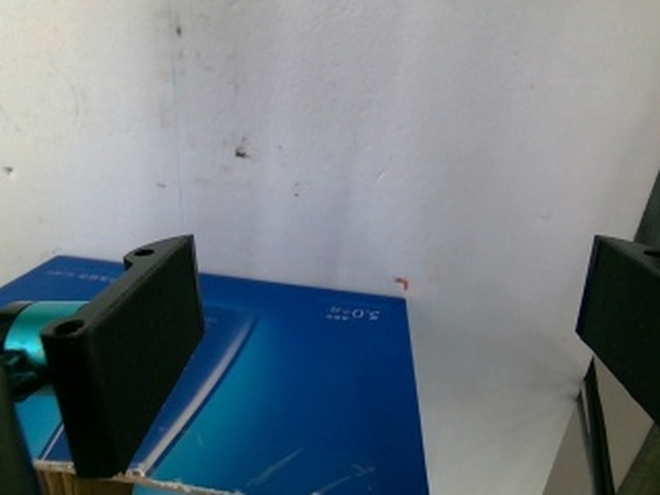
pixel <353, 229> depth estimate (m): 0.297
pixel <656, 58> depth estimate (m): 0.243
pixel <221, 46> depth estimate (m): 0.260
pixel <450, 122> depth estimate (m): 0.266
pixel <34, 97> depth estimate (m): 0.281
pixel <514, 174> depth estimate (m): 0.274
